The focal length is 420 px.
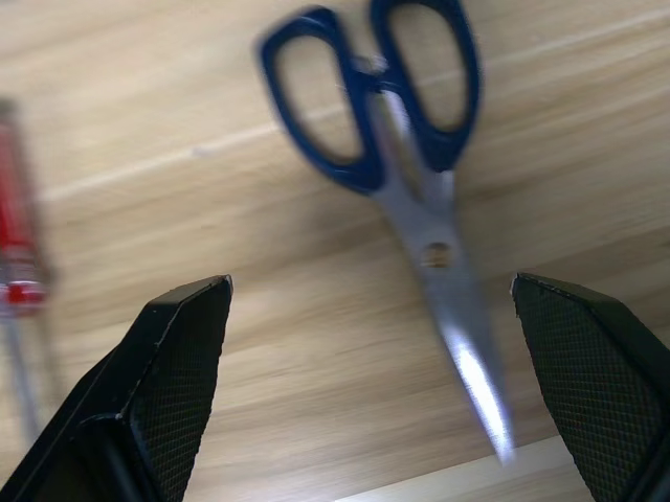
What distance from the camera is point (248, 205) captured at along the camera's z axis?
162 mm

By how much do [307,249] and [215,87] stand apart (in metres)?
0.08

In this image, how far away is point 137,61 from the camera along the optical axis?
0.18m

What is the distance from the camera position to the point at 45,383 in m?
0.16

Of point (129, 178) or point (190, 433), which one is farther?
point (129, 178)

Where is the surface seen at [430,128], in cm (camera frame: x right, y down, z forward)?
(3.7, -4.8, 15.4)

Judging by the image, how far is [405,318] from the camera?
0.15 meters

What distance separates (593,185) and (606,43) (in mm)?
59

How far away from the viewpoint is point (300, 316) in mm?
153

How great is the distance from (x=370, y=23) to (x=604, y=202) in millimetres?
114

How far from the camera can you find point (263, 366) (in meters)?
0.15

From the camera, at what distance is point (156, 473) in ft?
0.21

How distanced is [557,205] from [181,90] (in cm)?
15.7

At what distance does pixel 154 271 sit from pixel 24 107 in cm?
9.8

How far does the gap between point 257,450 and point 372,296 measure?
0.07 m

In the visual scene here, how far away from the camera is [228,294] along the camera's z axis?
0.10m

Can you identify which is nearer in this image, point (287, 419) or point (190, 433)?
point (190, 433)

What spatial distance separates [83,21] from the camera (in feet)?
0.60

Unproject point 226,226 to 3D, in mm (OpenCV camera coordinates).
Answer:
(-41, -11, 161)

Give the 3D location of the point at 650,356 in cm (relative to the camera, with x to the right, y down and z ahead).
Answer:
(4.9, 1.5, 6.2)
